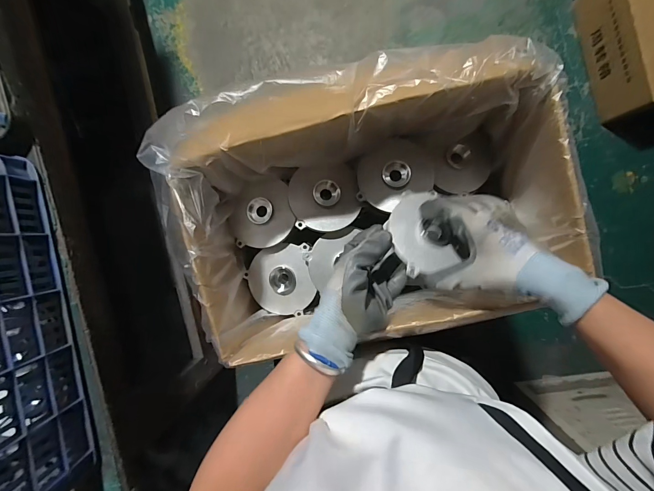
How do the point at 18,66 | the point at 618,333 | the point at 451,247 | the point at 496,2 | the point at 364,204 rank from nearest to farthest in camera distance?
the point at 618,333 < the point at 451,247 < the point at 364,204 < the point at 18,66 < the point at 496,2

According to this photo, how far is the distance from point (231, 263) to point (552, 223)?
420 mm

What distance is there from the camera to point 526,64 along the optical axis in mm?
342

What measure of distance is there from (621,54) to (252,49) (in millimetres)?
1214

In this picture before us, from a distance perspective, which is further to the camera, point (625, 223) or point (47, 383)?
point (625, 223)

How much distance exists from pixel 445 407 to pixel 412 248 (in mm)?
179

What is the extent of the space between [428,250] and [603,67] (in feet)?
3.972

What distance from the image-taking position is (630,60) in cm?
99.4

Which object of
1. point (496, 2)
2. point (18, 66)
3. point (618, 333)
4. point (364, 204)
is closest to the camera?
point (618, 333)

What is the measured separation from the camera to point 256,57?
1220 mm

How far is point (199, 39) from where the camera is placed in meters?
1.226

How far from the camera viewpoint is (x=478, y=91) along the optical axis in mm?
360

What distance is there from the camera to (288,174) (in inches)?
20.07

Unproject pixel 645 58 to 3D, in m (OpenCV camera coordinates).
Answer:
(0.937, -0.550, 0.964)

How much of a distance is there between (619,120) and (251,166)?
4.341 ft

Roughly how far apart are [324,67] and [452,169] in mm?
891

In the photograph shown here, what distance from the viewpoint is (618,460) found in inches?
8.88

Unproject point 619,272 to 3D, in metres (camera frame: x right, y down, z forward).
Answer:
(1.203, 0.110, 1.347)

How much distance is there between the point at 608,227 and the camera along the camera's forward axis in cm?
125.0

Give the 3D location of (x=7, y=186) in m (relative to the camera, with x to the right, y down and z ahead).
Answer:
(-0.509, -0.094, 0.521)

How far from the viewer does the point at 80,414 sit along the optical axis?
23.92 inches

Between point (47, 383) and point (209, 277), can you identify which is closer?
point (209, 277)
